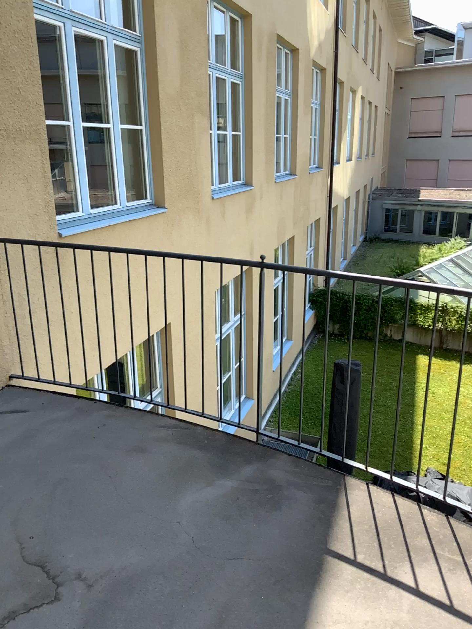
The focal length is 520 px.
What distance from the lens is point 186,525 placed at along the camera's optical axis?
2271mm

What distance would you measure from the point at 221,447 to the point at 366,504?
2.74 ft

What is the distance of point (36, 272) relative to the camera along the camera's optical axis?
12.7ft

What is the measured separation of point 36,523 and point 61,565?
11.7 inches

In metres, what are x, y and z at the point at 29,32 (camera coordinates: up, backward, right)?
(1.85, -3.52, -1.38)

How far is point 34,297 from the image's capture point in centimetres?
389

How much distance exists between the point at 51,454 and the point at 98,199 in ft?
8.27

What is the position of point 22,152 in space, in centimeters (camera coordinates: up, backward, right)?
(106, -358, -145)

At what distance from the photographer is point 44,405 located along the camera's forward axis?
335 centimetres

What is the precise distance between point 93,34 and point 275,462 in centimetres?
372

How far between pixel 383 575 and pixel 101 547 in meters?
1.13

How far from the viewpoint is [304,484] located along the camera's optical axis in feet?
8.34

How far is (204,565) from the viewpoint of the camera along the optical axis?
2.06 m

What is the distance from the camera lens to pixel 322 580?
1977 mm

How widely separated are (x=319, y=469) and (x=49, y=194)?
270 centimetres

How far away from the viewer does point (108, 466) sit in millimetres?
2688

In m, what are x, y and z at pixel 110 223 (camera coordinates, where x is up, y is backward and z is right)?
(0.75, -4.68, -1.11)

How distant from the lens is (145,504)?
241 cm

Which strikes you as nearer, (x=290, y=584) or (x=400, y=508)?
(x=290, y=584)
